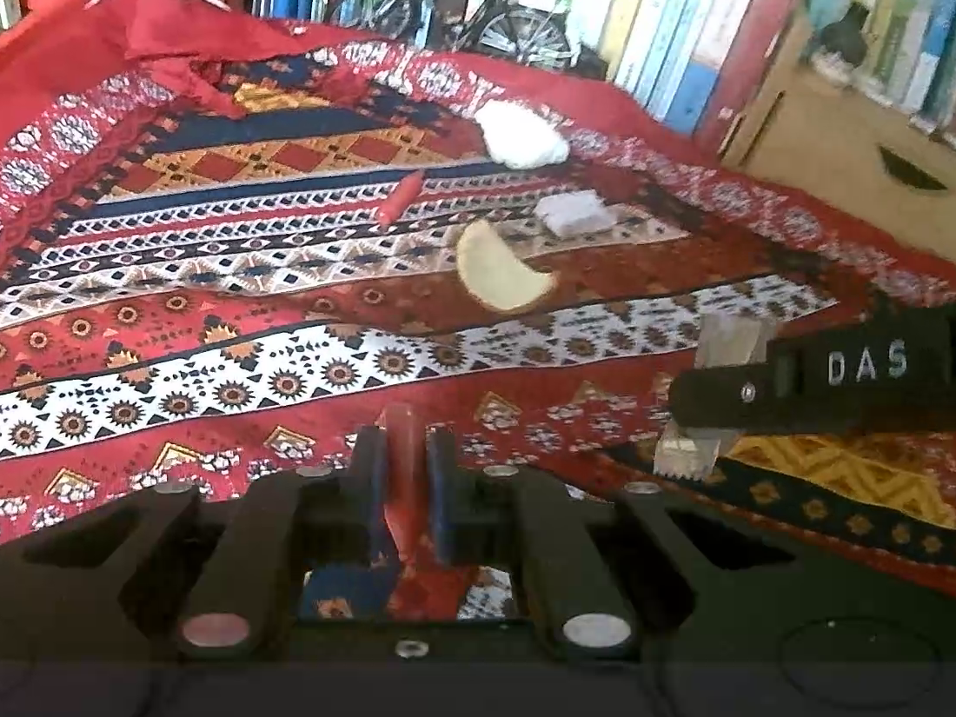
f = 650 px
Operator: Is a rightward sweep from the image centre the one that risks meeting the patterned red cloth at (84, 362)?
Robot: No
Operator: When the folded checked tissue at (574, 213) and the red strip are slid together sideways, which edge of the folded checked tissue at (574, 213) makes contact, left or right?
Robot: Left
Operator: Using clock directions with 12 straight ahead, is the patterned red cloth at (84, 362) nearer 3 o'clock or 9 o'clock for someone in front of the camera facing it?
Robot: 3 o'clock
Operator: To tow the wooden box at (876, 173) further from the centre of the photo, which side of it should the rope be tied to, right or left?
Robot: Right
